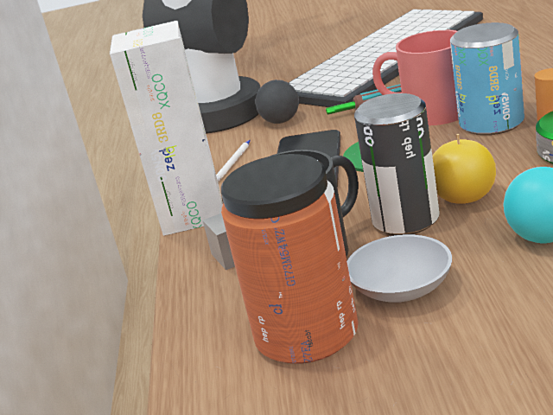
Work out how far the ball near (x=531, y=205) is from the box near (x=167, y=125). 36.2cm
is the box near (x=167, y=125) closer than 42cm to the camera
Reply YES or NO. NO
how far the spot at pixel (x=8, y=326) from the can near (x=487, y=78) 76.3cm
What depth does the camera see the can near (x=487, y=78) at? 95.5cm
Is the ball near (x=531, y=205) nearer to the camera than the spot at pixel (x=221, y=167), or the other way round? the ball near (x=531, y=205)
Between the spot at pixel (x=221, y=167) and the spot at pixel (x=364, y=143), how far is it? 29.6cm
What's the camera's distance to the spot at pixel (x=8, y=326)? 127.0cm
